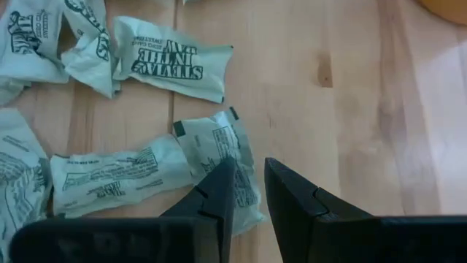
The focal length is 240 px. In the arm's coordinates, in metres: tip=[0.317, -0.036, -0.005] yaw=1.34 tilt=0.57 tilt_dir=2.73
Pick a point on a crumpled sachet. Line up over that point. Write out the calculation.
Crumpled sachet: at (222, 158)
Spot straight below the gripper: (253, 171)
Offset right in the picture: about -0.016 m
Offset up in the picture: about 0.006 m
Picture right, in the arm's axes = (cos(yaw), sin(yaw)) = (cos(1.34), sin(1.34)) = (0.229, 0.973)
Picture up, in the arm's axes = (-sin(yaw), cos(yaw)) = (-0.973, 0.229)
Move = offset right * picture right + offset up * picture up = -0.016 * (0.229, 0.973) + 0.006 * (-0.973, 0.229) = (-0.010, -0.014) m
Target = tip + move = (0.317, -0.036) + (-0.010, -0.014) = (0.307, -0.050) m
Distance to move = sqrt((-0.010)^2 + (-0.014)^2) = 0.017 m
Lined up before the move (within 0.02 m)? 0.017 < 0.02, so yes
